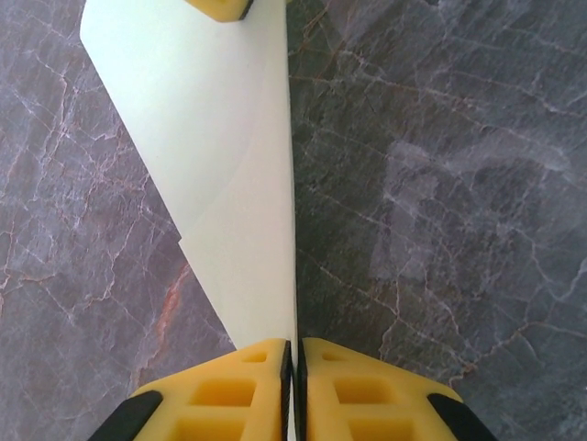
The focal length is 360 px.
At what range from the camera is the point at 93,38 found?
0.14m

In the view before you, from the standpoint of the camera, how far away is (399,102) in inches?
3.64

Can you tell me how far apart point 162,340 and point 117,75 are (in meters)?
0.10

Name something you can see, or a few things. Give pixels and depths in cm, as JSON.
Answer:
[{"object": "sheet", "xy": [228, 137], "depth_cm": 11.4}]

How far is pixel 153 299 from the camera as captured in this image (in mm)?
130

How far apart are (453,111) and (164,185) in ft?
0.31

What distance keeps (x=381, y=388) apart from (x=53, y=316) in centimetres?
14.8

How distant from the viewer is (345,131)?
0.10m

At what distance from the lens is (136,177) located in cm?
13.2

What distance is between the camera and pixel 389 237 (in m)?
0.09

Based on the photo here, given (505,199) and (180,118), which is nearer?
(505,199)

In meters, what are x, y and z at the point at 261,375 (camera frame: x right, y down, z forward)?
(-0.005, 0.030, 0.070)

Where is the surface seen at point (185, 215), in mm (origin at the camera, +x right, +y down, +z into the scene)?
(-35, -2, 123)

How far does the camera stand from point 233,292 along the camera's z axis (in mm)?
114

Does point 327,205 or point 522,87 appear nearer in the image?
point 522,87

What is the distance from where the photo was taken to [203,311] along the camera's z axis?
0.12 meters

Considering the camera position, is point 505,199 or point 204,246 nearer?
point 505,199

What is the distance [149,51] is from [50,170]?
70 millimetres
